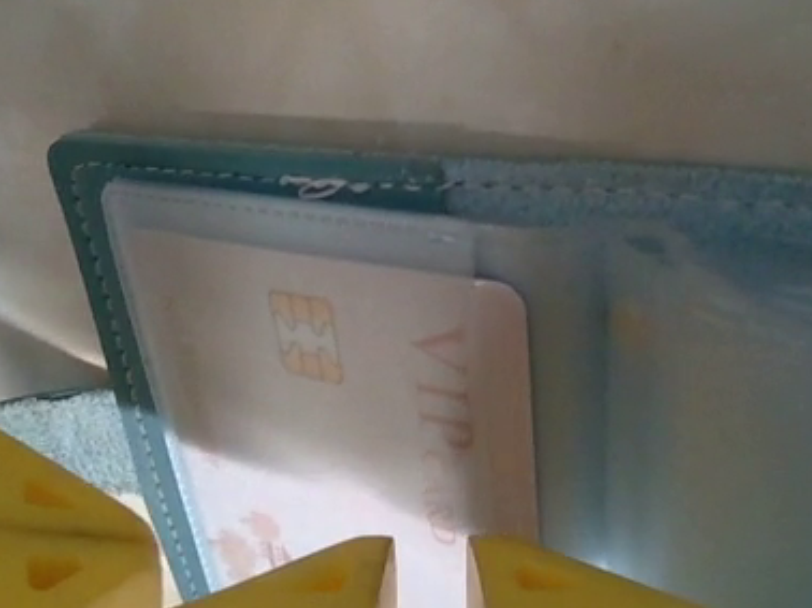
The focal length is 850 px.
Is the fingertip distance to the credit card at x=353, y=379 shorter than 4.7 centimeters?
yes
